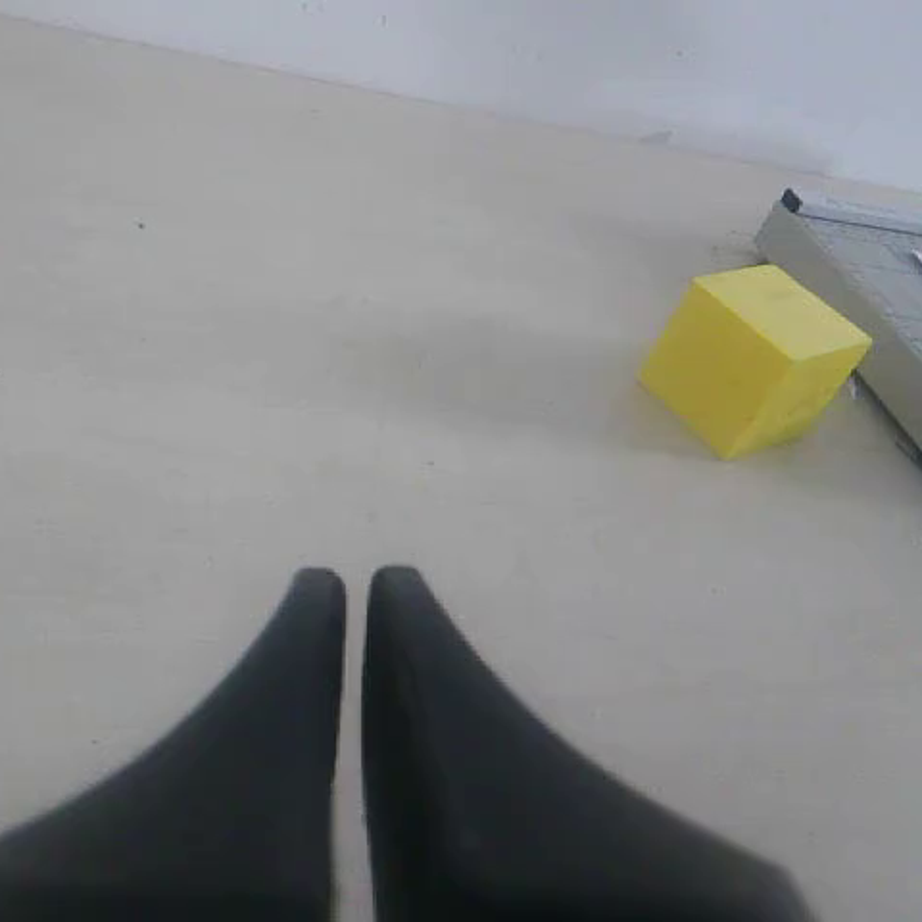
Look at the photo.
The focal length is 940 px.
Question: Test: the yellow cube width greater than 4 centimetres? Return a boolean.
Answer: true

